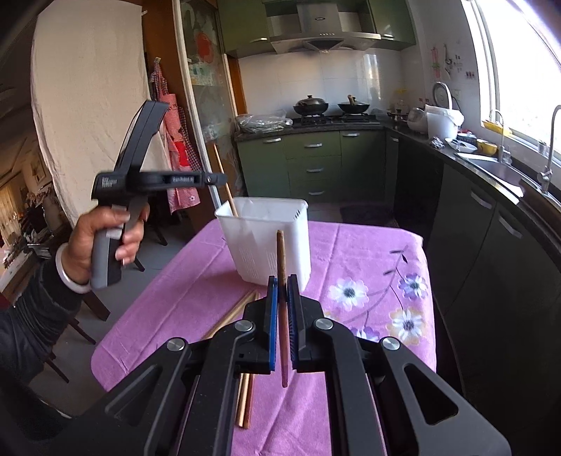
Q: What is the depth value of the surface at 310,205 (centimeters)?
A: 201 centimetres
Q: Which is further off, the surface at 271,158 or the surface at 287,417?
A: The surface at 271,158
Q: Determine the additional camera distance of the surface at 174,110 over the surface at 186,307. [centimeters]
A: 69 centimetres
